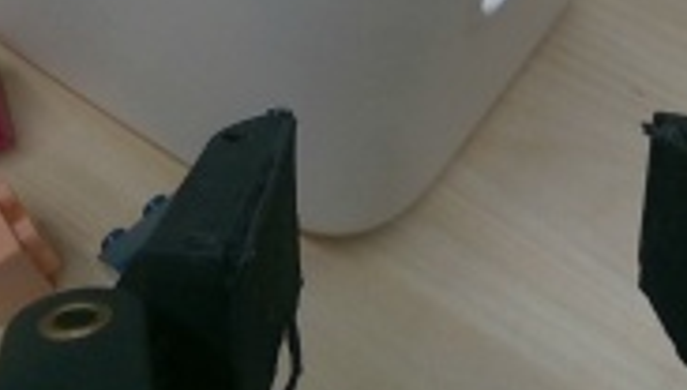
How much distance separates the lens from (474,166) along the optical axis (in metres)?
0.275

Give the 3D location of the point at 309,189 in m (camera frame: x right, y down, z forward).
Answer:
(-0.009, -0.002, 0.225)

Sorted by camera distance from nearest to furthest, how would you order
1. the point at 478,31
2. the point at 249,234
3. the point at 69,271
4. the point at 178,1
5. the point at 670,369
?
the point at 249,234, the point at 178,1, the point at 478,31, the point at 670,369, the point at 69,271

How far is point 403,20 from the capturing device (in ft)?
0.531

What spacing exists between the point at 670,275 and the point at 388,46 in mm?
92

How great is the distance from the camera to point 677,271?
8.7cm

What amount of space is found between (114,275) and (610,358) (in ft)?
0.498

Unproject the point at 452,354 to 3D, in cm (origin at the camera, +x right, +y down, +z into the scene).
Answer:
(3.3, 4.7, 24.5)

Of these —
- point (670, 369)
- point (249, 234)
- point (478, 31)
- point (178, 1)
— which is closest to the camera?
point (249, 234)

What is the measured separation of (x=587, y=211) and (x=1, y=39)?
0.685 feet

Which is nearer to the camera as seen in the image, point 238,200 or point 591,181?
point 238,200

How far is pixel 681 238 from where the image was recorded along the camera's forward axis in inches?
3.38

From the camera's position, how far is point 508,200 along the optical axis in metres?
0.269

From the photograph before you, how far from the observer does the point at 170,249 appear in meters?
0.071

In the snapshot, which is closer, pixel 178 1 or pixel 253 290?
pixel 253 290

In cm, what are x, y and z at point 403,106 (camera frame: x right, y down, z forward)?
(1.4, -2.1, 19.2)

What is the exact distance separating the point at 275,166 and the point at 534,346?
0.180 meters

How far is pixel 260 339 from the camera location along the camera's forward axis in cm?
7.8

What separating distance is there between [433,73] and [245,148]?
10.9cm

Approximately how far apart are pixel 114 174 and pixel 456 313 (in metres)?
0.121

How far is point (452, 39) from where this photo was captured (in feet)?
0.600

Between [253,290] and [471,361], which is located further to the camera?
[471,361]

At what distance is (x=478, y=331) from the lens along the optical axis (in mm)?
248
